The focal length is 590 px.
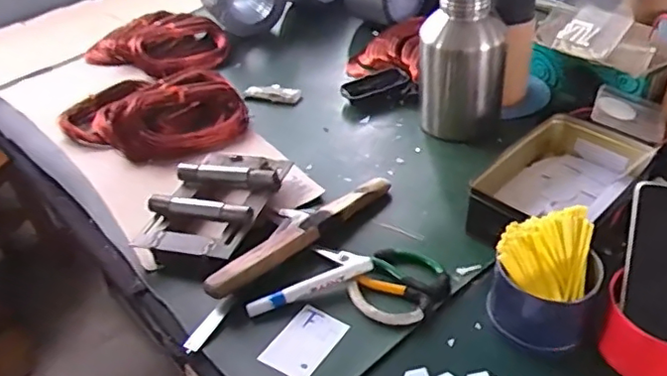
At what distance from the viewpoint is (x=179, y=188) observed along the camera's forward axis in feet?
2.590

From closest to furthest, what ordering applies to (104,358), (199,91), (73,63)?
(199,91), (73,63), (104,358)

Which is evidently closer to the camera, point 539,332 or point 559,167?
point 539,332

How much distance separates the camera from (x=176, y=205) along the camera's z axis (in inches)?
28.41

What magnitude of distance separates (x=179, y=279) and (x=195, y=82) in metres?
0.384

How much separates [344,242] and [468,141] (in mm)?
284

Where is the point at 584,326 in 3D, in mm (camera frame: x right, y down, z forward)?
(241, 133, 564)

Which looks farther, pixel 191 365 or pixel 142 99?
pixel 142 99

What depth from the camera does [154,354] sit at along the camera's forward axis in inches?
54.05

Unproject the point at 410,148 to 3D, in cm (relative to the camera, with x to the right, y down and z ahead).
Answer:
(11.4, -5.9, 87.3)

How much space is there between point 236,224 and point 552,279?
0.356 meters

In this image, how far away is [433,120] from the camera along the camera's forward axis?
888 mm

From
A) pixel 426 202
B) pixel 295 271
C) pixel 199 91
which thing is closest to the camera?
pixel 295 271

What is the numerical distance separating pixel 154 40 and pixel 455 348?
876 mm

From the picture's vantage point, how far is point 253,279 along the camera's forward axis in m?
0.657

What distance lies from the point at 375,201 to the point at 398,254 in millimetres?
97

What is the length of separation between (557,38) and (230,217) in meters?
0.607

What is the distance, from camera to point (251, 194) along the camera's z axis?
76.7 centimetres

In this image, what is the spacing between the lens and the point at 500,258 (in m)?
0.574

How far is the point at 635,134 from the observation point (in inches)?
32.76

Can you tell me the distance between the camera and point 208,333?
24.60 inches

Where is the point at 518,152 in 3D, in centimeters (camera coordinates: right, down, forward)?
(23.3, -4.5, 74.1)

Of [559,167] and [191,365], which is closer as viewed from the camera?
[191,365]
